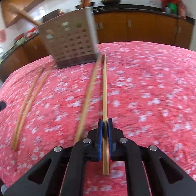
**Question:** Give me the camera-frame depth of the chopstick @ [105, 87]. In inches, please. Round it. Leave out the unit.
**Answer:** 7

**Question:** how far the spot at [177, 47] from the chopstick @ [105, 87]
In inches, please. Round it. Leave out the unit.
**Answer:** 14

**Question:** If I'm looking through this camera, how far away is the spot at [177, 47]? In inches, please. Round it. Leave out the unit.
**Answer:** 9

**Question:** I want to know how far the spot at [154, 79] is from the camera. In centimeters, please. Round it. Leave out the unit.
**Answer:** 16

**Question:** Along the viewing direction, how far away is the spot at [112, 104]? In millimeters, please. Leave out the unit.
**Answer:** 146

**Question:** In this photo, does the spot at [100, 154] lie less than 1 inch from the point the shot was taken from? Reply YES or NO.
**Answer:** NO.

